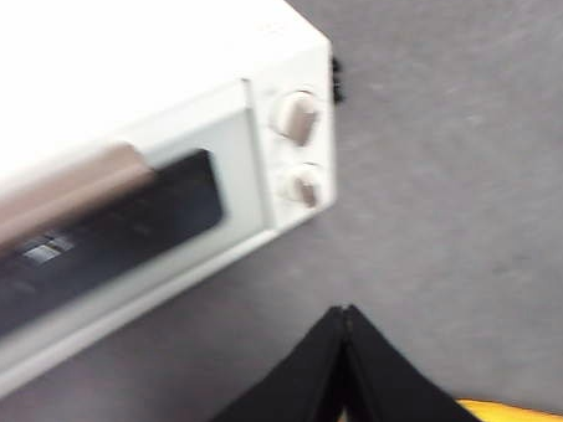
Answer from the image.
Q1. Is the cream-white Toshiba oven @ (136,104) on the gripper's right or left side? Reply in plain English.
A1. It's left for the cream-white Toshiba oven @ (136,104).

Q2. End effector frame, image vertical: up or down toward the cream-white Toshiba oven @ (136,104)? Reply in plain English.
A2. Up, toward the cream-white Toshiba oven @ (136,104).

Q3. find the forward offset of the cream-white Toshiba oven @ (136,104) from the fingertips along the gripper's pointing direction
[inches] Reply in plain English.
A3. Approximately 9 inches.

